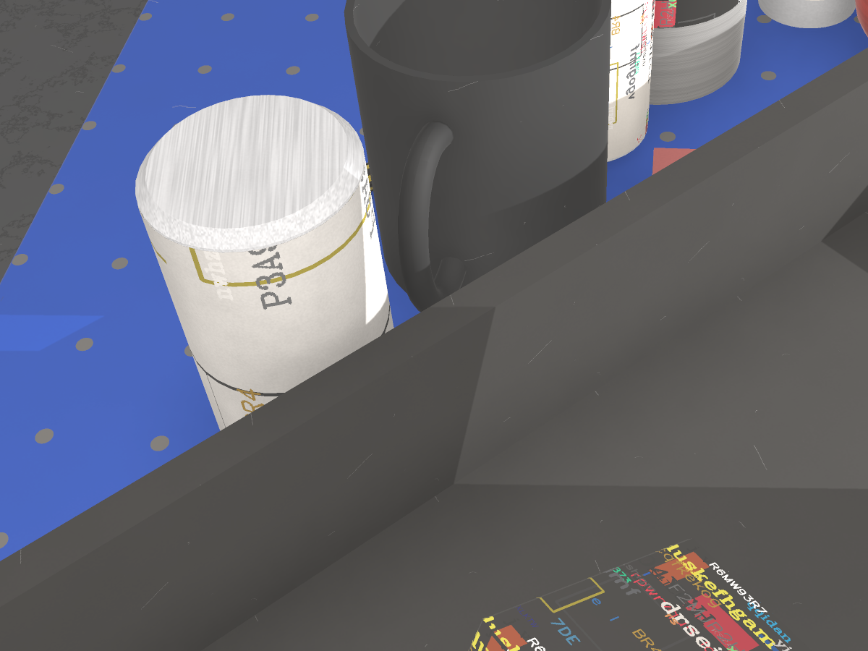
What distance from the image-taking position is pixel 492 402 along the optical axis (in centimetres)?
38.5

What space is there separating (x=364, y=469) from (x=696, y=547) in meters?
0.106

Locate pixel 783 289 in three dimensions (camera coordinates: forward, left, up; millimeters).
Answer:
(446, -131, 13)

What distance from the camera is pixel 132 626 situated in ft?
1.111

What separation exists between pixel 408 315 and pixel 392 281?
0.020m

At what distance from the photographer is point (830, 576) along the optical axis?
36.5 centimetres

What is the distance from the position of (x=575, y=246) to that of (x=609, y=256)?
14 millimetres

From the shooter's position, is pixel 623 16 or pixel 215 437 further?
pixel 623 16

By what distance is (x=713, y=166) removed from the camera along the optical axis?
1.271 feet

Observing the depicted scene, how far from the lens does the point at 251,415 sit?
33.5 centimetres

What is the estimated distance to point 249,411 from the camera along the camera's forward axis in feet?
1.226

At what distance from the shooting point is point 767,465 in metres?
0.394

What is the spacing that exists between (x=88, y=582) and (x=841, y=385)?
0.257 meters

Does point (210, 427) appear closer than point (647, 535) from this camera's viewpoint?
No

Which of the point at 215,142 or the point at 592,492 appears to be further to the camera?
the point at 592,492

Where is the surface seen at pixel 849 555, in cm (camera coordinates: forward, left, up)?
(36.9, -12.9, -7.1)

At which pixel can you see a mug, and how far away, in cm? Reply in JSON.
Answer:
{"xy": [479, 128], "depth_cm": 38.4}

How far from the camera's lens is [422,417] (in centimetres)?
36.5
